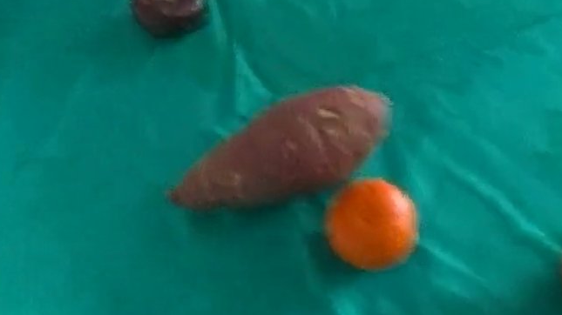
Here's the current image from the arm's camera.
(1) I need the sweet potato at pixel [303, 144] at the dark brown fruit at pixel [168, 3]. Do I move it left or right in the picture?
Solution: left
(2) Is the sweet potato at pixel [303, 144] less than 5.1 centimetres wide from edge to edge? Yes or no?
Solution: yes
